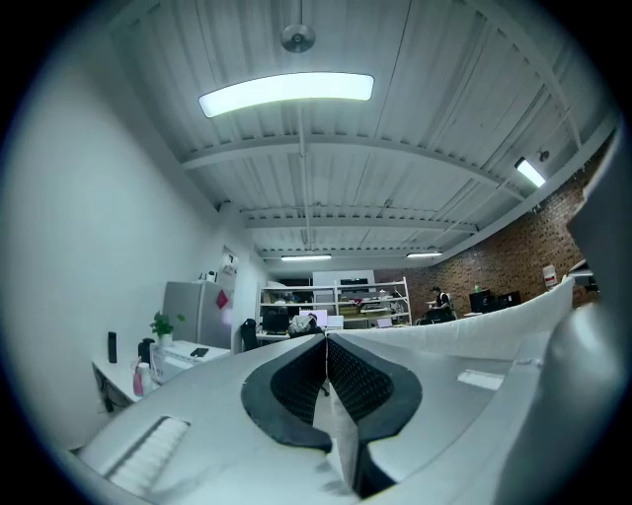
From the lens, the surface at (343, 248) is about 3992 mm away.
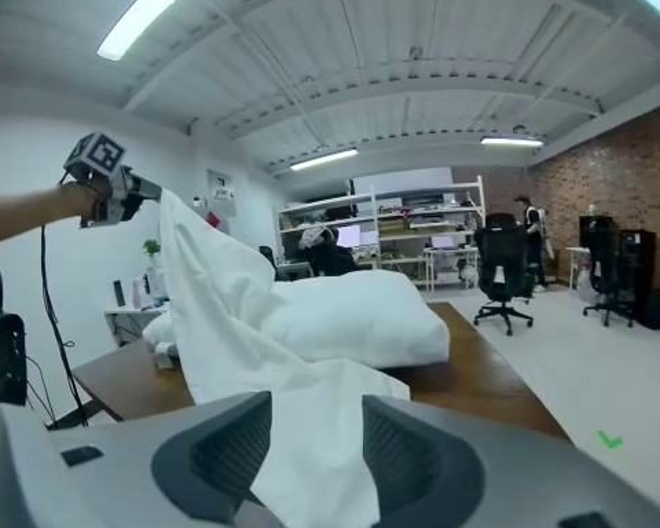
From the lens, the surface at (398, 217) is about 3629 mm away.
